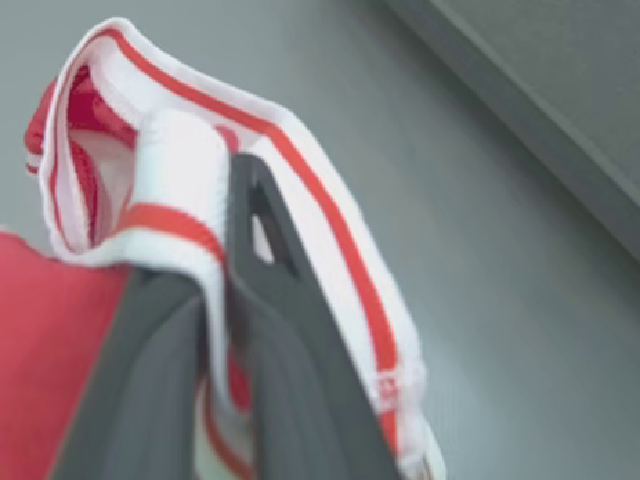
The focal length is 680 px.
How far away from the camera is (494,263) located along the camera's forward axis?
1.825 ft

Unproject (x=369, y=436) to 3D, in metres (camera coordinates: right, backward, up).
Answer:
(0.004, -0.066, -0.018)

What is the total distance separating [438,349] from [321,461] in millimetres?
471

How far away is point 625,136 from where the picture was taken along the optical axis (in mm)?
429

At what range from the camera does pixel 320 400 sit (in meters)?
0.07

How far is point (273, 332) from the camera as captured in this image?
0.07 meters

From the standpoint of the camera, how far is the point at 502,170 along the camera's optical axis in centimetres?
58.7

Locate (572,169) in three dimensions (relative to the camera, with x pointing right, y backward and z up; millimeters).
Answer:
(178, -500, 51)

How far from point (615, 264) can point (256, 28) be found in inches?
14.07

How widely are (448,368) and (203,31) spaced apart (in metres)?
0.34

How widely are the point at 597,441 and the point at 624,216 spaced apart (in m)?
0.16

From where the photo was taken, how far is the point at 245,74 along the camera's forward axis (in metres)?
0.57

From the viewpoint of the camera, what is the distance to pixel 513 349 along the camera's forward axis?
0.53 m

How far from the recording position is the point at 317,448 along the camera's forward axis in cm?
6.4

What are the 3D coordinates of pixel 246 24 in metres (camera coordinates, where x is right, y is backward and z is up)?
(-0.066, -0.593, 0.196)

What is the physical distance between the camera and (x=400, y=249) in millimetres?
543
